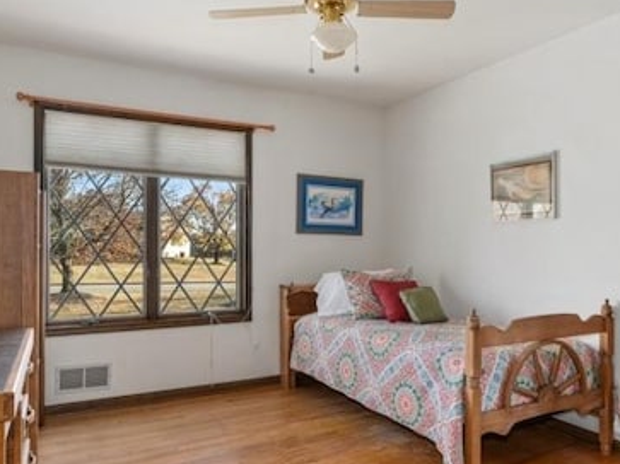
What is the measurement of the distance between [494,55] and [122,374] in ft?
11.5

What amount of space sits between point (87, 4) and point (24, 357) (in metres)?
2.02

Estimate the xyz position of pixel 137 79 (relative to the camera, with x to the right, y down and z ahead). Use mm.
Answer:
(-1272, -1137, 3941)

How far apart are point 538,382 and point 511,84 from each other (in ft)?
6.77

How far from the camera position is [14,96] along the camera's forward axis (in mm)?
3607

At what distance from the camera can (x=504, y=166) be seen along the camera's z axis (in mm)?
3531

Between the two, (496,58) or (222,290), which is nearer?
(496,58)

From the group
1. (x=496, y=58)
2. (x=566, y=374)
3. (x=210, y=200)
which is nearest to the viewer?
(x=566, y=374)

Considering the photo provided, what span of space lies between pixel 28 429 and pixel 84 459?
70 cm

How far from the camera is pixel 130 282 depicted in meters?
3.96

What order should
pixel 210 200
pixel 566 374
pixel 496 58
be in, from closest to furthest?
pixel 566 374 → pixel 496 58 → pixel 210 200

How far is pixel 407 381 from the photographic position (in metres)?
2.81

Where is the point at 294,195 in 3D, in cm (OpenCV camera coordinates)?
(-12, -31, 446)

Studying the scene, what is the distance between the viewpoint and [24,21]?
10.5 feet

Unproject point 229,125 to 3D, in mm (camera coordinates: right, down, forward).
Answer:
(-635, -860, 4212)

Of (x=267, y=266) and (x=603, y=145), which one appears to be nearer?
(x=603, y=145)

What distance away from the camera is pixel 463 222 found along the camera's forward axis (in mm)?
3926

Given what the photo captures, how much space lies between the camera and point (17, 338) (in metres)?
2.11

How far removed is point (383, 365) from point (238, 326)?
1576 millimetres

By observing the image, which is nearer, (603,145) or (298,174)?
(603,145)

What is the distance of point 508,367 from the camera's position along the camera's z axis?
249 centimetres

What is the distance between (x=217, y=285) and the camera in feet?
14.0

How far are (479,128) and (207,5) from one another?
2.11 m
